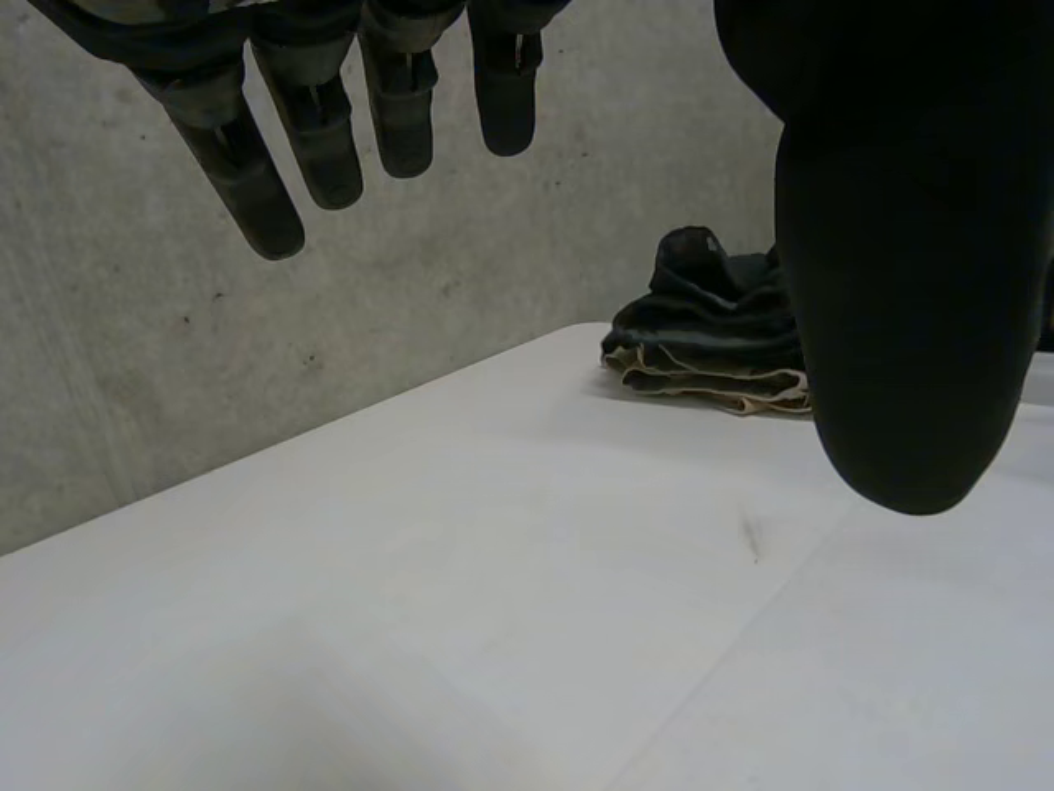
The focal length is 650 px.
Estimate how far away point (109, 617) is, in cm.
43.1
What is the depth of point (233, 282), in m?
0.650
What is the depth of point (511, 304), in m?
0.916
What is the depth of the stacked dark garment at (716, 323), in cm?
60.5
